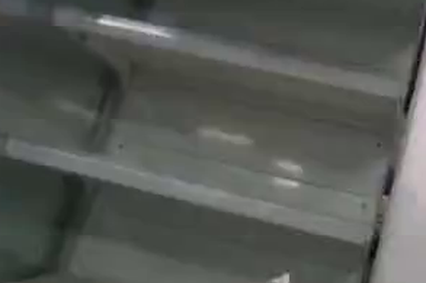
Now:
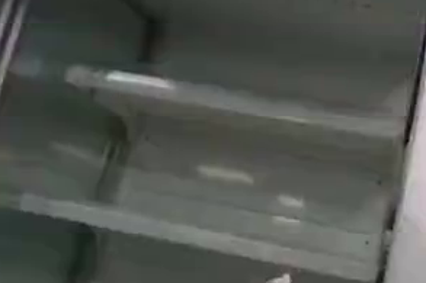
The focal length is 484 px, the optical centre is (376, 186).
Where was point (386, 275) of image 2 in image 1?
[381, 240]
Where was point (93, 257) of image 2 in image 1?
[83, 208]
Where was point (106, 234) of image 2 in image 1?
[97, 185]
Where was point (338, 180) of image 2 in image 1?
[336, 141]
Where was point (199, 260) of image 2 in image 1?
[192, 217]
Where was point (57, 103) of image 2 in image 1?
[46, 46]
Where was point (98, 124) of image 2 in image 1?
[89, 71]
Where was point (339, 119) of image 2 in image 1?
[340, 76]
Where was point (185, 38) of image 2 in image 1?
out of view
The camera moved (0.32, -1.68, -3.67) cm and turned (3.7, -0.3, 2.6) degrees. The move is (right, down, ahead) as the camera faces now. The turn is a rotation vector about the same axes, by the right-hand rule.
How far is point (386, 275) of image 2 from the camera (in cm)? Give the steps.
In image 1: (381, 240)
Lens distortion: small
With the camera's turn undone = (381, 240) rotated by (-3.7, 0.3, -2.6) degrees = (387, 272)
Disparity in y = 272 − 275 = -3 px, too small to triangulate
Depth ≈ 98.7 cm
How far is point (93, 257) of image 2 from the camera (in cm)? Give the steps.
In image 1: (83, 208)
Lens distortion: small
With the camera's turn undone = (83, 208) rotated by (-3.7, 0.3, -2.6) degrees = (87, 253)
Disparity in x = 87 − 93 = -6 px, too small to triangulate
Depth ≈ 150.2 cm
